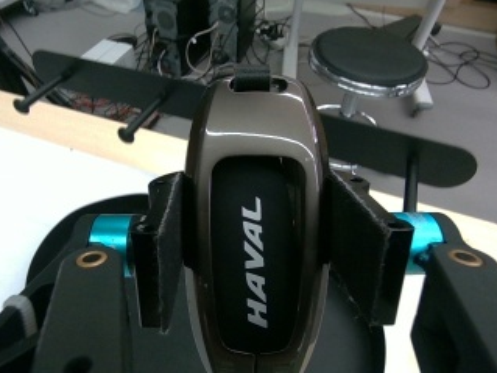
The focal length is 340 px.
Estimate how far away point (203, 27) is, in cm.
167.9
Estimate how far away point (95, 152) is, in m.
0.444
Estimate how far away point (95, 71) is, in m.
0.199
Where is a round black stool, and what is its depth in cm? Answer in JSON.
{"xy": [363, 58], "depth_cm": 92.5}
